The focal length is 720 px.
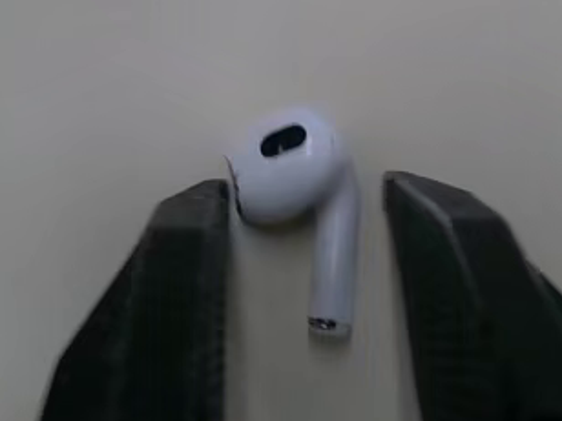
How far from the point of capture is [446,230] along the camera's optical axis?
7.8cm

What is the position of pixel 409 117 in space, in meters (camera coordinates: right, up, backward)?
(0.018, 0.013, -0.102)

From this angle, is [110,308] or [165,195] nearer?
[110,308]

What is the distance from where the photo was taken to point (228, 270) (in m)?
0.10

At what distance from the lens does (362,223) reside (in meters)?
0.10

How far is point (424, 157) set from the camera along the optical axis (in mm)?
101

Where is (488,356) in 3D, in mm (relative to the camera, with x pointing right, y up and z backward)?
(19, -13, -68)

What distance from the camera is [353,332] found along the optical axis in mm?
99

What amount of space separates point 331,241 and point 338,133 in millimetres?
15

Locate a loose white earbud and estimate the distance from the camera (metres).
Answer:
[301,186], 0.095 metres

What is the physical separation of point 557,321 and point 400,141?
39 millimetres

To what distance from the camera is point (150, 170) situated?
100 mm

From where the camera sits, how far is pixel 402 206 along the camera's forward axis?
0.295 ft

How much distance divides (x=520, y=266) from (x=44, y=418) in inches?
1.91

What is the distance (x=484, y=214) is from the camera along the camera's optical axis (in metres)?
0.08
